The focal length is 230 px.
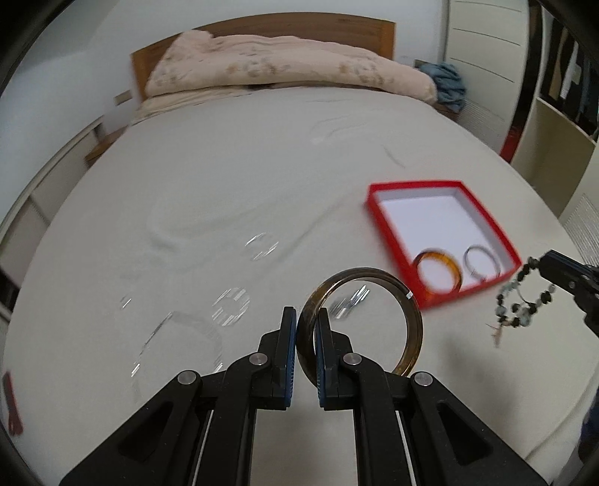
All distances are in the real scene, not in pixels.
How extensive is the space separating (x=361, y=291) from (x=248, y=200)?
23.8 centimetres

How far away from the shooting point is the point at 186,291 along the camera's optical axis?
0.881 ft

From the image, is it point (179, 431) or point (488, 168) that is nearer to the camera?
point (179, 431)

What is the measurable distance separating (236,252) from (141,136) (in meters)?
0.907

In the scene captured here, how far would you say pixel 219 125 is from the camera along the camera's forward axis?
64.2cm

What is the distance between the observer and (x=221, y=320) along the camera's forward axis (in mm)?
246

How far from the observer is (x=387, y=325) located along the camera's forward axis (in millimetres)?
239

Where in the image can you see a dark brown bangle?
(410,325)

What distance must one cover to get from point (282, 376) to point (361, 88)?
1.326 m

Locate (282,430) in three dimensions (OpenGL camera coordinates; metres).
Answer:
(-0.022, -0.168, -0.173)

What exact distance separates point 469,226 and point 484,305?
150mm

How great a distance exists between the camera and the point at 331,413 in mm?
183

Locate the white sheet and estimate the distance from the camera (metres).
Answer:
(262, 179), 0.414 metres

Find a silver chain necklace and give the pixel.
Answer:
(179, 336)

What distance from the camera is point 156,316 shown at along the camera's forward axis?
24.5 centimetres

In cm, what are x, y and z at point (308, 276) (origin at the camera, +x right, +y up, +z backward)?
(0.5, -2.7, -28.1)

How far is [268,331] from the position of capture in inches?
9.40

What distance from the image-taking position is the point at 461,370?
195mm

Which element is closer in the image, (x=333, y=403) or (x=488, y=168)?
(x=333, y=403)
